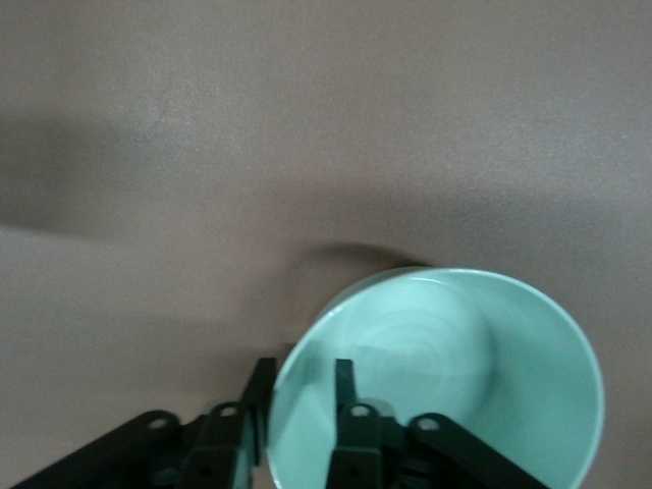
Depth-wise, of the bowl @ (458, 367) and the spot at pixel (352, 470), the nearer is the spot at pixel (352, 470).
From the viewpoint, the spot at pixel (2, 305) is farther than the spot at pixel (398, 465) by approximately 5.5 centimetres.
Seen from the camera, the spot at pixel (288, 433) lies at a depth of 14.4 centimetres.
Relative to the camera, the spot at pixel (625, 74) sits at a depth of 15.8 centimetres.
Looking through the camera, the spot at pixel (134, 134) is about 15.1 centimetres away.
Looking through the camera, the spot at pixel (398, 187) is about 16.2 centimetres away.
